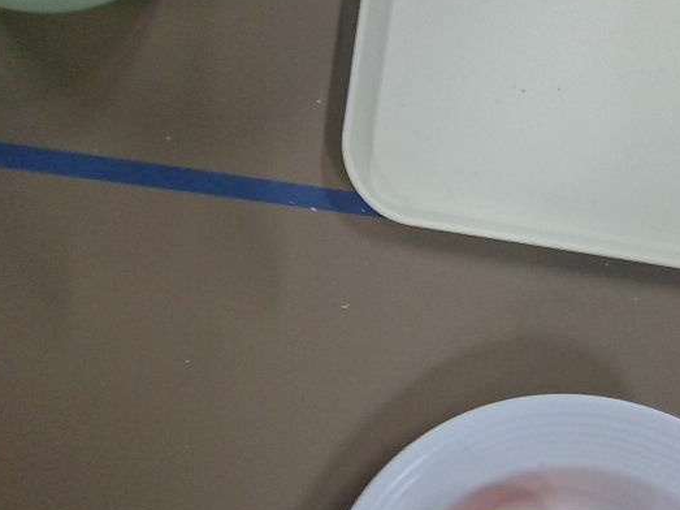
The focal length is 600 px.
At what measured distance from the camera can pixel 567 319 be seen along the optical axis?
0.308 metres

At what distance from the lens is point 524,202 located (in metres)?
0.303

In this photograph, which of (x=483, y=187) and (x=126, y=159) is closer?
(x=126, y=159)

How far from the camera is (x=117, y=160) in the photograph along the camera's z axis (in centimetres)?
27.6

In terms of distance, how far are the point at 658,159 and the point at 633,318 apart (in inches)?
3.35

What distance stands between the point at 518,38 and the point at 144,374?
0.243m

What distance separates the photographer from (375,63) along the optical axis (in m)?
0.289

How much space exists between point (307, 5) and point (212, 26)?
0.045 m

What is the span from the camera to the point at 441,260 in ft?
0.978

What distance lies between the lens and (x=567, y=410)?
27.1 cm

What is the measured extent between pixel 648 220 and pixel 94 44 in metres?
0.284

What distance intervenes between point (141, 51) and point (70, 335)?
13.1 cm

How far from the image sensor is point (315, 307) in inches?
11.36

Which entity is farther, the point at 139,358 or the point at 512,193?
the point at 512,193

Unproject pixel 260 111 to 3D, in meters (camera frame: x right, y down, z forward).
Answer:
(-0.037, -0.067, 0.286)

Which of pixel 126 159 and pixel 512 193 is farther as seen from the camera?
pixel 512 193

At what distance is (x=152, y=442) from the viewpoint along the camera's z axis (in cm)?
27.6

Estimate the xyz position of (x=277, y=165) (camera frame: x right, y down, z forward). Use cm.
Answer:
(-2.9, -4.2, 28.7)

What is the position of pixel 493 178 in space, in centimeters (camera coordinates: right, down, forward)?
(7.6, -3.8, 30.0)

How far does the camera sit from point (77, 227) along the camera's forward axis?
10.74 inches
